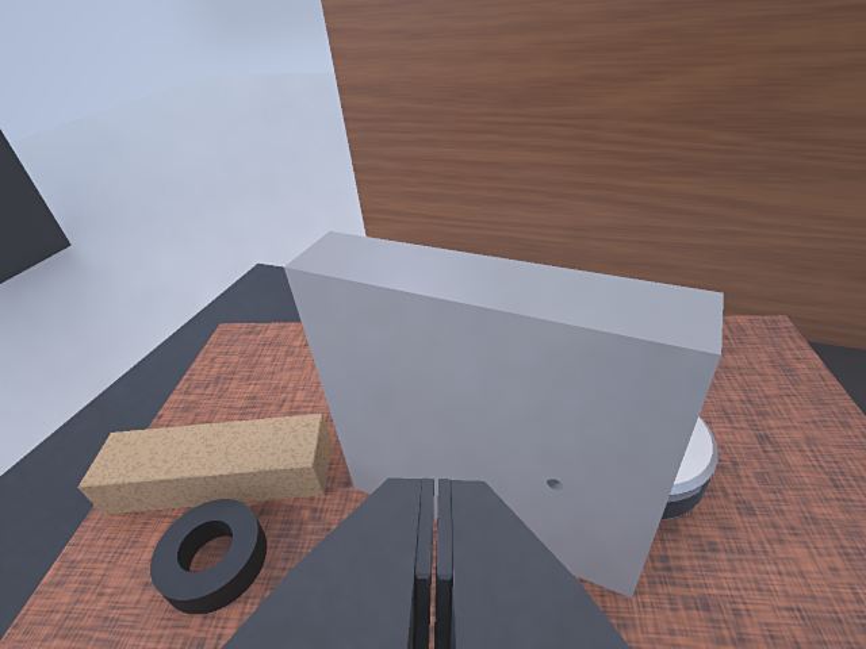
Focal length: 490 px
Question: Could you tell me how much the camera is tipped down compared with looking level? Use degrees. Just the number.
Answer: 38

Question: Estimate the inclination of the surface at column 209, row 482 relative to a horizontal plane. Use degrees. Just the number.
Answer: 88

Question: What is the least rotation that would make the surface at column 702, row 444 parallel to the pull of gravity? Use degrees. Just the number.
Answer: 90

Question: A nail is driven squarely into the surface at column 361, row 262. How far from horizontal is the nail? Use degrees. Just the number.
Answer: 90

